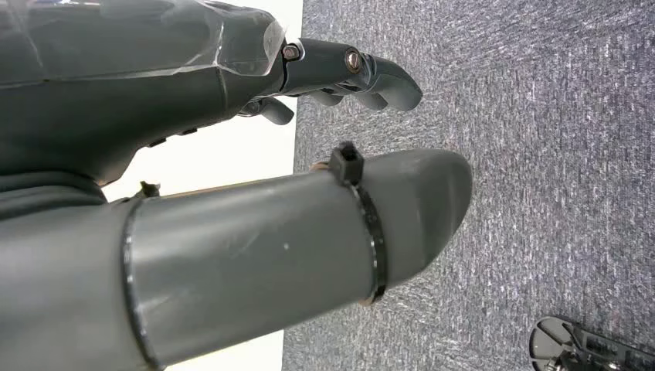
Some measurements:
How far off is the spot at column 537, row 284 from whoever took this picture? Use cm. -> ~49.5cm
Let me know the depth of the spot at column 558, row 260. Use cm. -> ~47.4cm
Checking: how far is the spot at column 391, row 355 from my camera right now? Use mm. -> ~733mm
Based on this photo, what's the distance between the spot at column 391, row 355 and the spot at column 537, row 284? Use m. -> ~0.371m
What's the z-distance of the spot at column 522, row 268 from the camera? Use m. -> ~0.514m
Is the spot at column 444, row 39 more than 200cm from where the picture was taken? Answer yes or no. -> no
